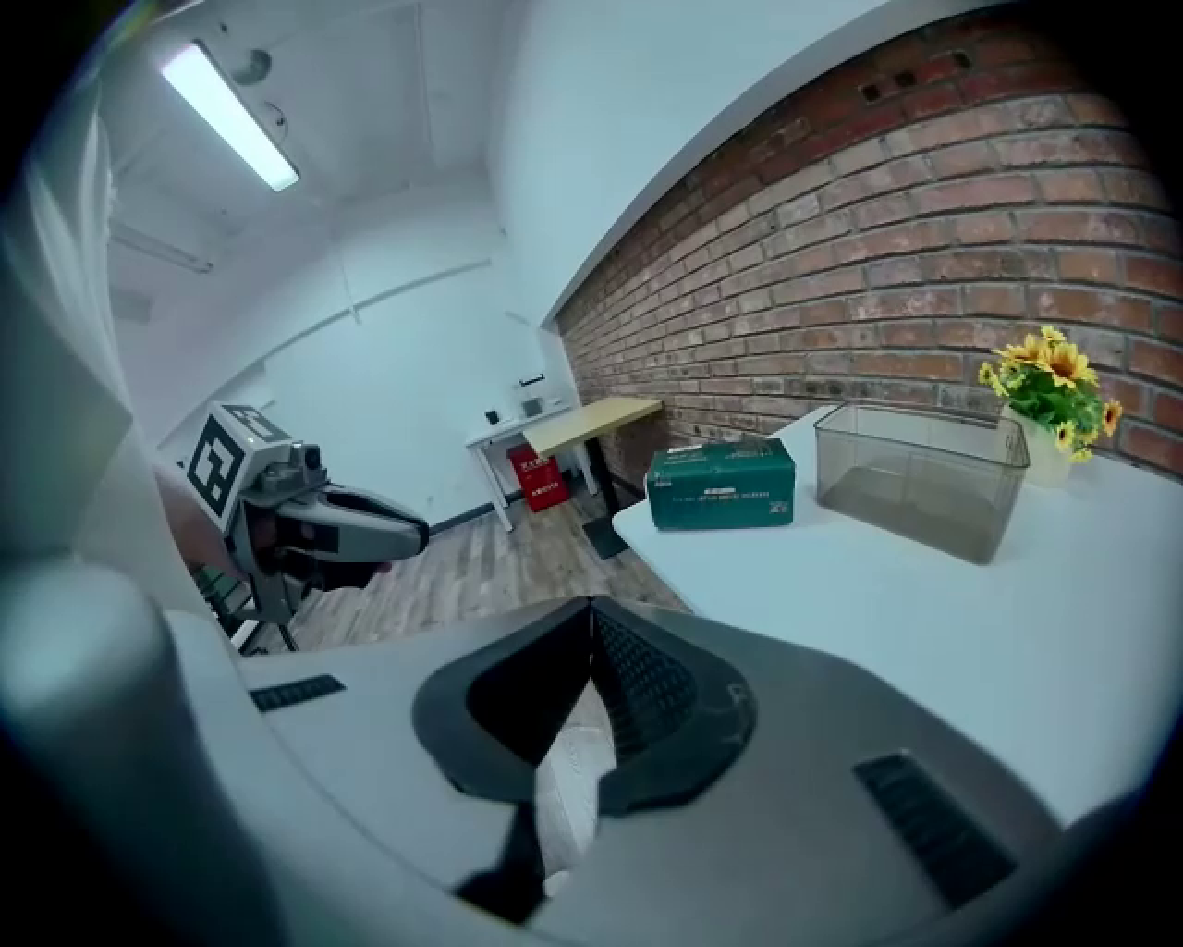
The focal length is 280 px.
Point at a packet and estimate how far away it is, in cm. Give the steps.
Pixel: (721, 487)
Edge pixels: (645, 488), (793, 480)
Apparent span = √((793 - 645)² + (488 - 480)²) = 148 px
Actual span ≈ 16.0 cm
Distance from the camera = focal length · actual span / apparent span = 280 · 16.0 / 148 = 30.3 cm
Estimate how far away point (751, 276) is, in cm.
59.9
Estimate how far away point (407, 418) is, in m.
2.085
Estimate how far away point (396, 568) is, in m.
1.968
